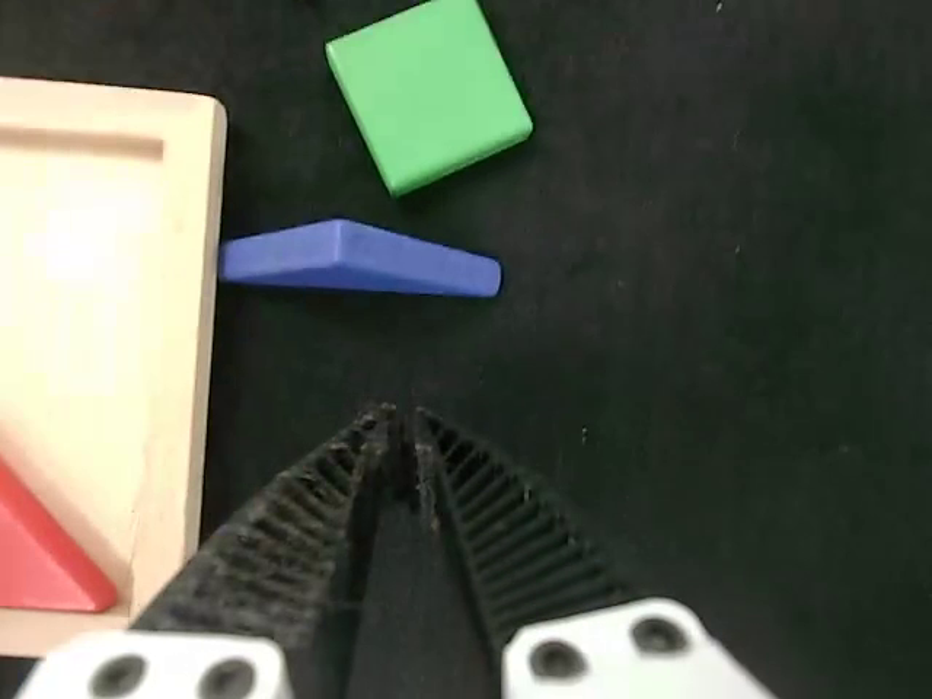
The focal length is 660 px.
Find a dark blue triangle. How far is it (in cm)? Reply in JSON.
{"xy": [357, 261], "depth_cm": 12.6}
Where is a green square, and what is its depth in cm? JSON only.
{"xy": [425, 95], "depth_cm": 15.0}
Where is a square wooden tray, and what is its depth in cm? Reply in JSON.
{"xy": [191, 291], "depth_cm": 14.6}
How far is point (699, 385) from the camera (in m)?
0.163
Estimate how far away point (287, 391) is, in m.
0.156
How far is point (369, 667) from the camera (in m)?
0.156
